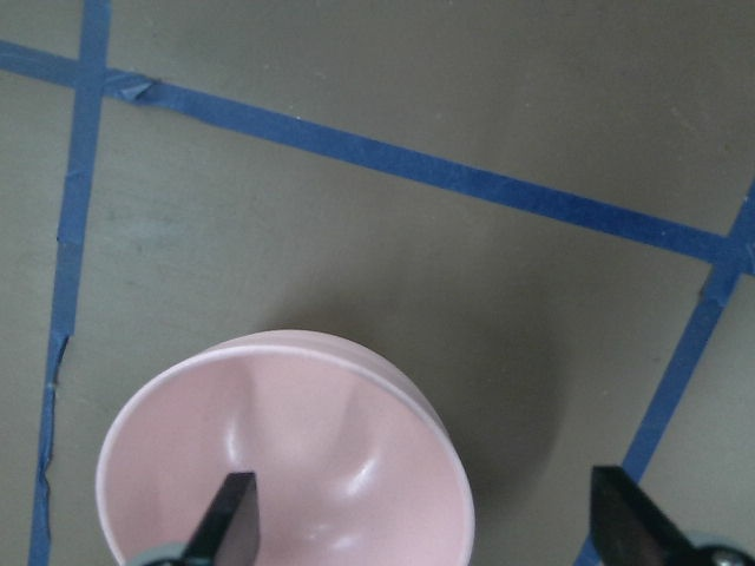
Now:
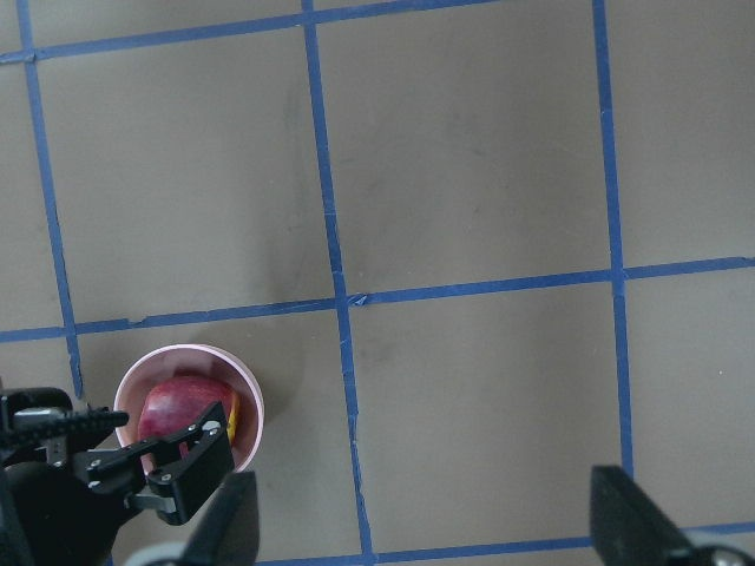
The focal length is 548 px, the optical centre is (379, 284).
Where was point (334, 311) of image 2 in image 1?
[69, 94]
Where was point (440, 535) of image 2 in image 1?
out of view
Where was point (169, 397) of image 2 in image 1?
out of view
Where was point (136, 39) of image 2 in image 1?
out of view
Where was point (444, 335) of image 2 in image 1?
[299, 239]
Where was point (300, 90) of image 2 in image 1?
out of view
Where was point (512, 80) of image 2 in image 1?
out of view
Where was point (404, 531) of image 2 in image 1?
out of view
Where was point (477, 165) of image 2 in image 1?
out of view
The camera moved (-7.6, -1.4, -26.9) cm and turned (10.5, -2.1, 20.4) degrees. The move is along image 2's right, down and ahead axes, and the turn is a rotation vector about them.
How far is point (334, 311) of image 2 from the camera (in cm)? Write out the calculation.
In image 1: (69, 94)
Lens distortion: small
With the camera's turn undone = (69, 94) rotated by (-10.5, 2.1, -20.4) degrees = (75, 310)
Shift in x = 75 - 334 = -259 px
Pixels from centre = 75 - 379 = -304 px
Depth = (focal length * move right - pixels from centre * move ahead) / shift = (548 * (-7.6) - (-304) * (-26.9)) / (-259) = (-4164.8 - 8177.6) / (-259) = -12342.4 / (-259) = 47.7 cm
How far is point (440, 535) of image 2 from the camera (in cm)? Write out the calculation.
In image 1: out of view, so can't triangulate
Depth by eye ~ 49.2 cm
